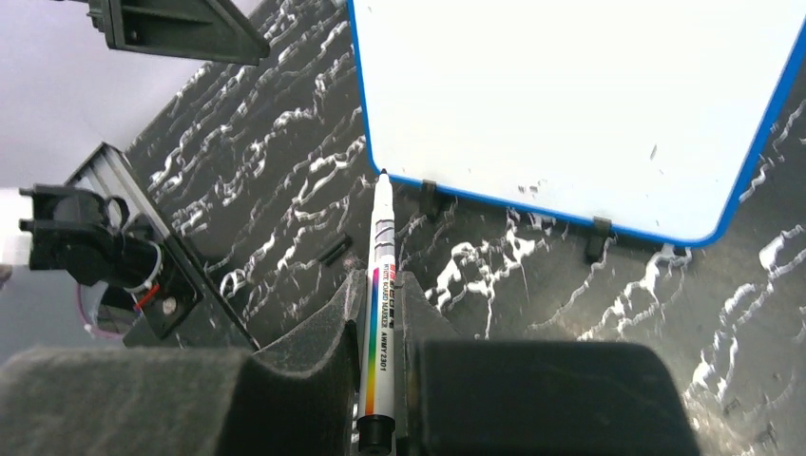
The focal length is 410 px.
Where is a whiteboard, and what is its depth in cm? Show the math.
Location: (580, 109)
Opposite edges: (365, 123), (773, 123)
Apparent size = 773 - 365 = 408 px
Actual size ≈ 29.4 cm
Depth = focal length · actual size / apparent size = 410 · 29.4 / 408 = 29.5 cm
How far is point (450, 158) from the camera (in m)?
0.361
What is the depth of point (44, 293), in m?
0.599
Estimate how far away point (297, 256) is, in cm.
44.9
